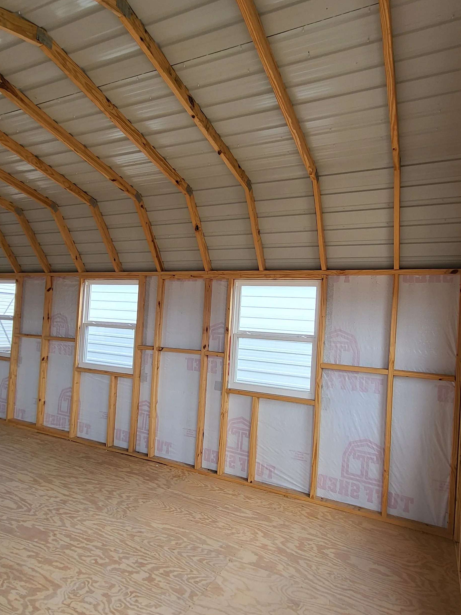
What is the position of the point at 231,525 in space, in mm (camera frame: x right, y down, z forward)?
(3, 2213, 4117)

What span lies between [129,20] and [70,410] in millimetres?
5645

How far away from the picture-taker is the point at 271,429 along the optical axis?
516 cm

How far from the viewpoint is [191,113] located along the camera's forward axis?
370 cm

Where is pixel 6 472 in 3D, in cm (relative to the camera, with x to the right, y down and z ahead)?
(-283, 210, 514)

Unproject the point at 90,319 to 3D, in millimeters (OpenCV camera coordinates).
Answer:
(-2327, 207, 6838)

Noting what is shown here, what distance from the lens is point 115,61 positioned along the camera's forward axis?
3.47 m

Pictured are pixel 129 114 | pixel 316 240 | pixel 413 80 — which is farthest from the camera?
pixel 316 240

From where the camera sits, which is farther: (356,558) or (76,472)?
(76,472)

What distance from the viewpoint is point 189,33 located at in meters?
3.14

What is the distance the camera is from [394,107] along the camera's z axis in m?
3.25

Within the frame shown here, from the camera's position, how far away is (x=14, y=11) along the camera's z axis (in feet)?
10.3

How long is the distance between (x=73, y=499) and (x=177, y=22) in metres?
4.60

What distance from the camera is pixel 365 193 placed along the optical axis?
14.2 feet

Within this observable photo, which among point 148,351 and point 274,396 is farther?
point 148,351

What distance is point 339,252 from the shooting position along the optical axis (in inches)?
192

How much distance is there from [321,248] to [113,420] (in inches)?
160

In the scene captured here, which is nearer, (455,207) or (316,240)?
(455,207)

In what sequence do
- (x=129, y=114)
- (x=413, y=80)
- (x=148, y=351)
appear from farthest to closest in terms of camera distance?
(x=148, y=351) → (x=129, y=114) → (x=413, y=80)

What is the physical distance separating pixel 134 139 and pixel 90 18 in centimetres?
121

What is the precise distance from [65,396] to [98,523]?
338cm

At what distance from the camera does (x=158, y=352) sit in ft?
19.7

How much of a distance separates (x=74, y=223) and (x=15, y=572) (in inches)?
186
